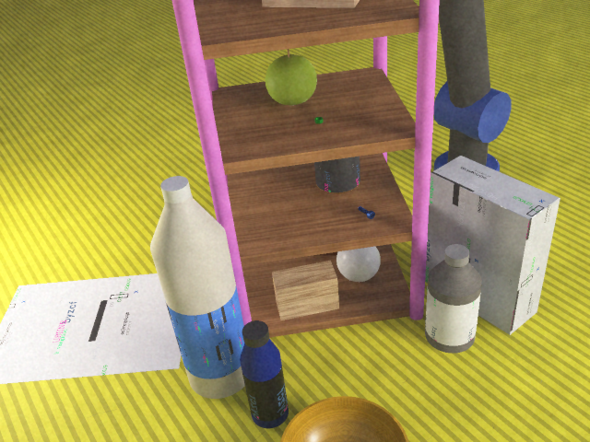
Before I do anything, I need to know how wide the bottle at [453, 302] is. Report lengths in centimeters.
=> About 6.6 centimetres
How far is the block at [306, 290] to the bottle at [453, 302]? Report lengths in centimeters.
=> About 20.5 centimetres
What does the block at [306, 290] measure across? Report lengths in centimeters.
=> About 8.8 centimetres
